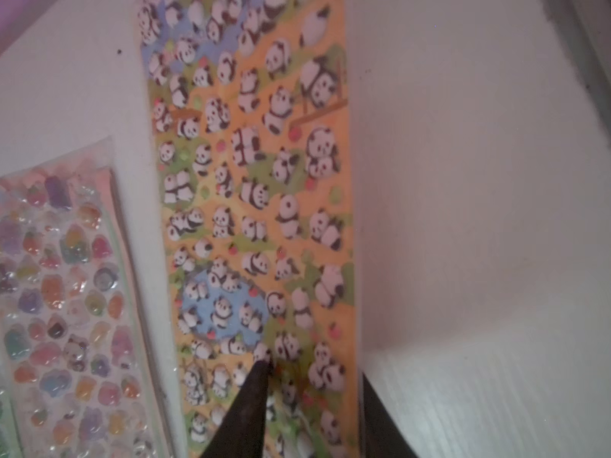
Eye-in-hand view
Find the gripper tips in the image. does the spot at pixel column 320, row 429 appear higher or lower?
lower
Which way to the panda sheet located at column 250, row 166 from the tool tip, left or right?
left
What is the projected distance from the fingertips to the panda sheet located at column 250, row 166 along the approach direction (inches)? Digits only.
1.0
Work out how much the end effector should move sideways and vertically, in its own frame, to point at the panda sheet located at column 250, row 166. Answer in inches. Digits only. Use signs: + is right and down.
(-0.8, -2.6)
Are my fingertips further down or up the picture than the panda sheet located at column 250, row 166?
down
